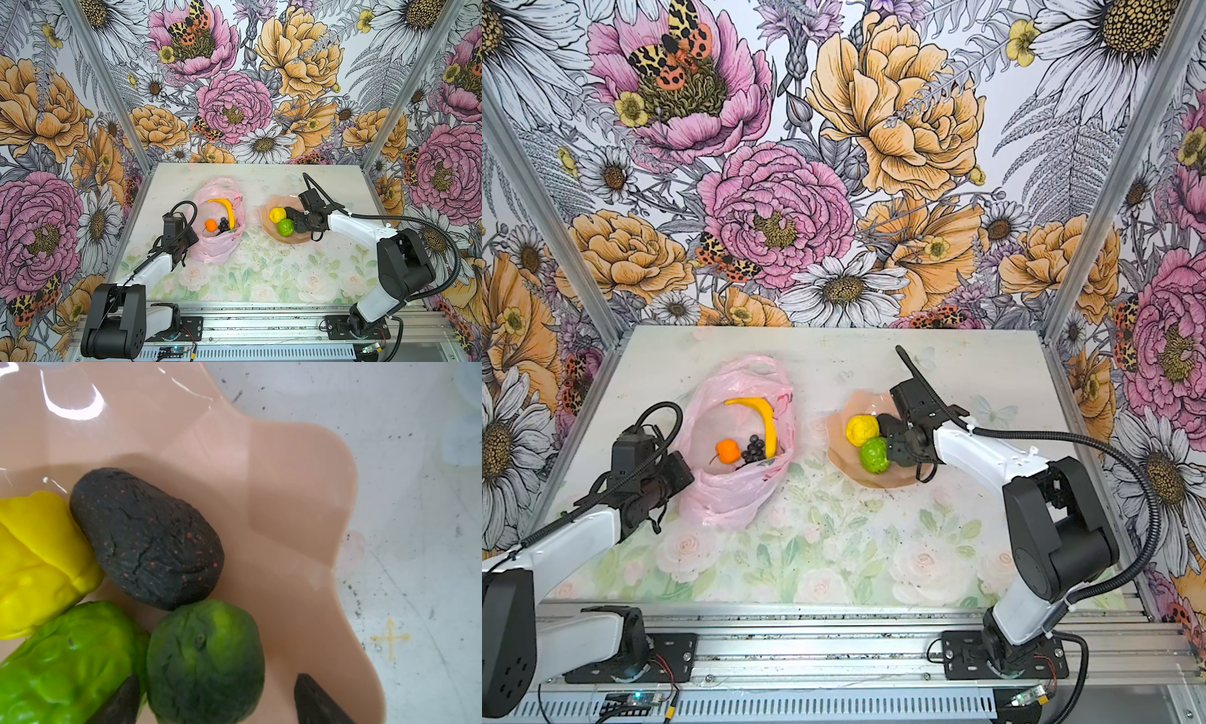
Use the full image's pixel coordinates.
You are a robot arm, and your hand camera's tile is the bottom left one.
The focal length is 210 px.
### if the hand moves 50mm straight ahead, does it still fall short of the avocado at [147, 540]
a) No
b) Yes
a)

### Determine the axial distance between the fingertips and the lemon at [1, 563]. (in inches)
0.7in.

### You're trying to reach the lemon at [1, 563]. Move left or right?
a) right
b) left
b)

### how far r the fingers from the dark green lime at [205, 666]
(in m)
0.023m.

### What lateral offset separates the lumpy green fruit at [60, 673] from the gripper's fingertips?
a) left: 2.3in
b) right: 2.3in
a)

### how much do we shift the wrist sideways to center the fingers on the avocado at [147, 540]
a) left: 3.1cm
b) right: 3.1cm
a)

